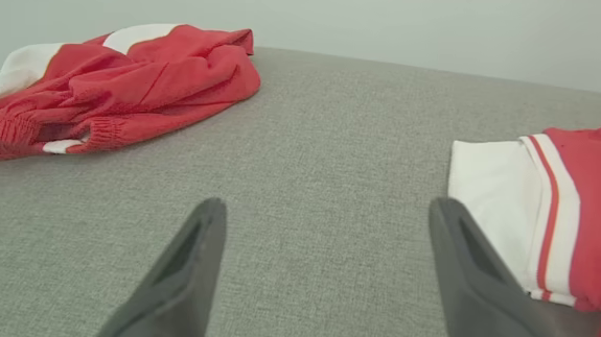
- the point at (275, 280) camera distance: 0.24 m
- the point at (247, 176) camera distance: 0.30 m
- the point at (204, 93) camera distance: 0.37 m
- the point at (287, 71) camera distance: 0.45 m
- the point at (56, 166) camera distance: 0.32 m
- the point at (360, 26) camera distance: 0.64 m
